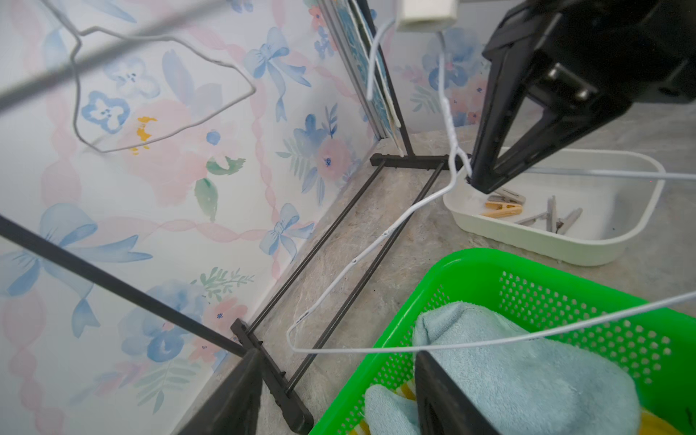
Q: depth of the white tray at (564, 248)
[centimetres]
A: approximately 31.5 centimetres
Q: What's the depth of pixel (214, 274) in this frame? [centimetres]
A: approximately 55.5 centimetres
Q: Report the depth value at pixel (535, 208). [centimetres]
A: approximately 41.1 centimetres
